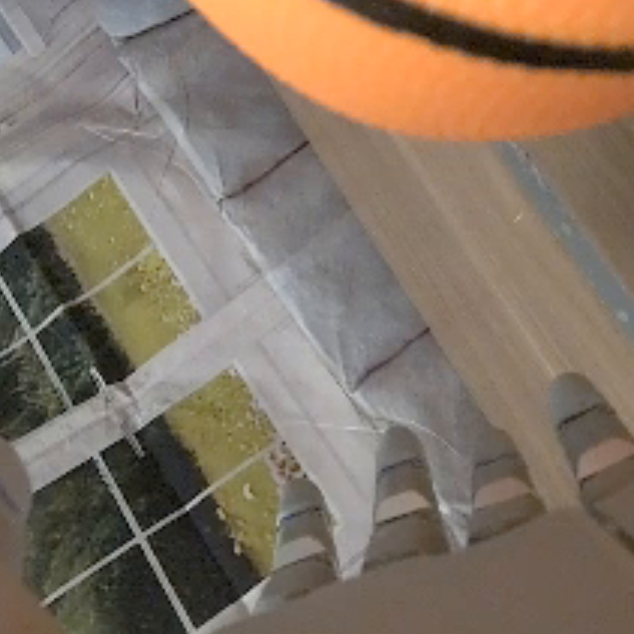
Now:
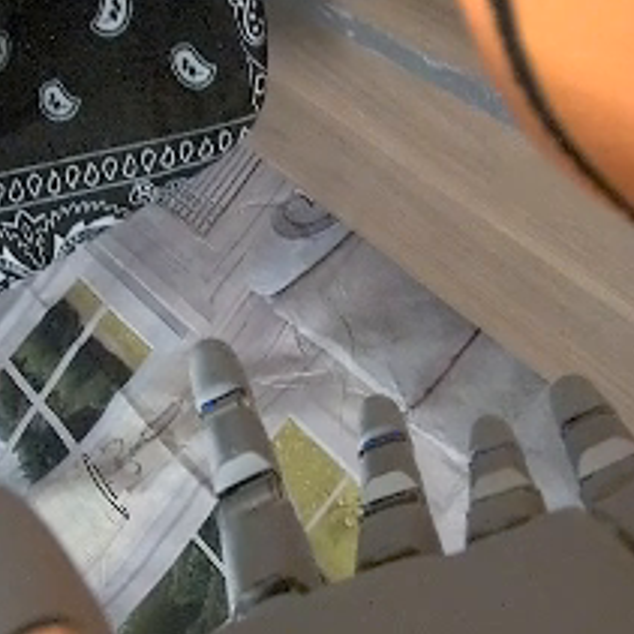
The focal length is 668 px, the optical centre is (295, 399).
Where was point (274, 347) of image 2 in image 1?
[110, 95]
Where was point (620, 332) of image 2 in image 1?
[399, 169]
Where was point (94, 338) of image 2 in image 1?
out of view
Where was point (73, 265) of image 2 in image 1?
out of view
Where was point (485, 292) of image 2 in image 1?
[312, 101]
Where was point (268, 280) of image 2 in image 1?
[119, 20]
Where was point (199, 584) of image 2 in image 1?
out of view
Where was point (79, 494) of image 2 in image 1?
out of view
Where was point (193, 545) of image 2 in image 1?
out of view
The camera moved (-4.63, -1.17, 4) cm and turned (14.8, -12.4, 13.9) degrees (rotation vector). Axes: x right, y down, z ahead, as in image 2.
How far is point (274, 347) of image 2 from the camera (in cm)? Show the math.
Same point in image 1: (110, 95)
Lens distortion: small, but non-square pixels can throw off triangulation
Depth by eye ≈ 63.6 cm
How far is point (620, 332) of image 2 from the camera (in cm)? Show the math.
Same point in image 1: (399, 169)
Lens distortion: small, but non-square pixels can throw off triangulation
Depth by eye ≈ 35.8 cm
